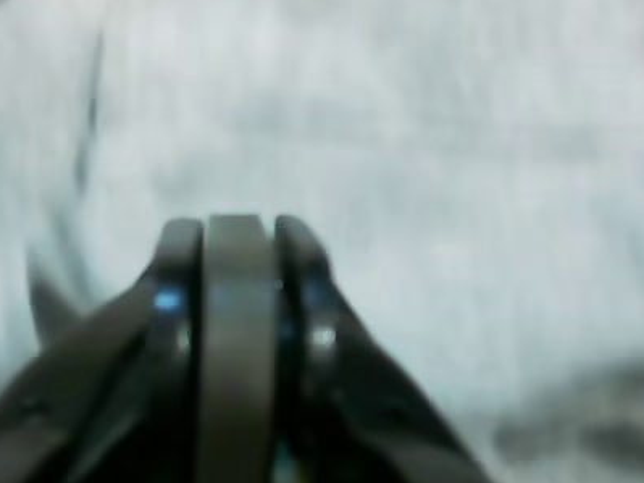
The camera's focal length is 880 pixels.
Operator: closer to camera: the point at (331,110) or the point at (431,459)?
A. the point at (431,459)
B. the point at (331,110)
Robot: A
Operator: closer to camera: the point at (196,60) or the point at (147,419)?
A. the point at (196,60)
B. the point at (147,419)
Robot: B
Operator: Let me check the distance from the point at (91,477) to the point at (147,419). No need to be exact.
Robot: 10 mm
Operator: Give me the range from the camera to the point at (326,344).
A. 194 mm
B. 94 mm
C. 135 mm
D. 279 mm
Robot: B
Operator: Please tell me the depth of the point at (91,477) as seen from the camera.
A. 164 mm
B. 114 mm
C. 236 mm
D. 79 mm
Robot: D
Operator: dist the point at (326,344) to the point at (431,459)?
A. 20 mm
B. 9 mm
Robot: A
